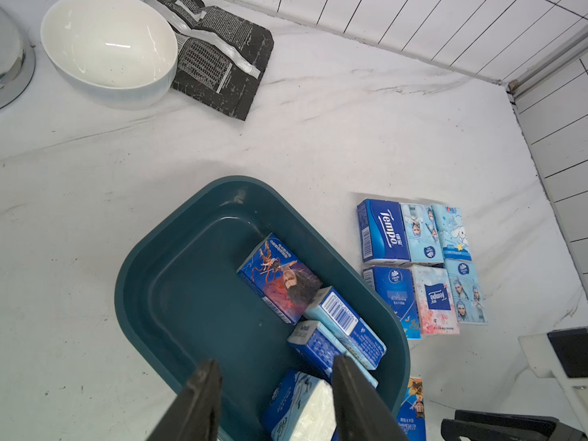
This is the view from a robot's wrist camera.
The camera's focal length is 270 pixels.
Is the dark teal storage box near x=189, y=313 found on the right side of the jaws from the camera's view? No
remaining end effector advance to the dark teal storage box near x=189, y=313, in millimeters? 128 millimeters
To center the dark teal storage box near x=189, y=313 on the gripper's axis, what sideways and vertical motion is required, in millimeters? Left 75 millimeters and down 107 millimeters
